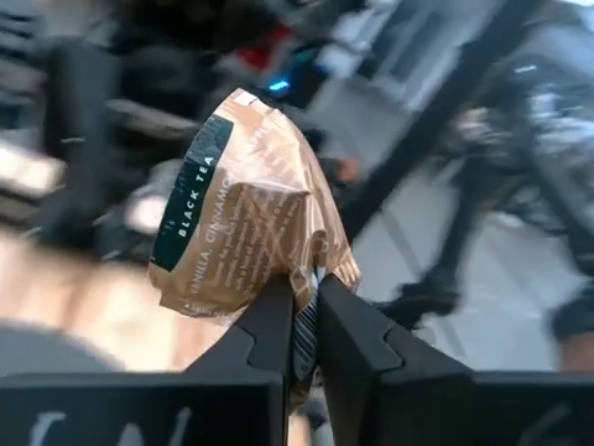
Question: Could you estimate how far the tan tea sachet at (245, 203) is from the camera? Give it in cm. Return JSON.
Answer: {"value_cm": 9.8}

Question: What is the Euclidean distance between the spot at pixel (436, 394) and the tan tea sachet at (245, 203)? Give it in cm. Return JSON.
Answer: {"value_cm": 6.5}

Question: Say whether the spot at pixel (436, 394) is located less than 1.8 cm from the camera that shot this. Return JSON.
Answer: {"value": false}

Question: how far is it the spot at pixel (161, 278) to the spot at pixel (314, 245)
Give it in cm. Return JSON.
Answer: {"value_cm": 4.1}

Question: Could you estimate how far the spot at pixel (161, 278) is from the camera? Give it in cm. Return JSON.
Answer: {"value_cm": 10.2}

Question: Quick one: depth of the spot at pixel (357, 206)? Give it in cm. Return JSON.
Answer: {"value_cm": 59.4}

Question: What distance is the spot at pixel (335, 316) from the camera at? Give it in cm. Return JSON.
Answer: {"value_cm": 8.0}

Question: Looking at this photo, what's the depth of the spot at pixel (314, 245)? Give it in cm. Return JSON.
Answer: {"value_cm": 10.3}

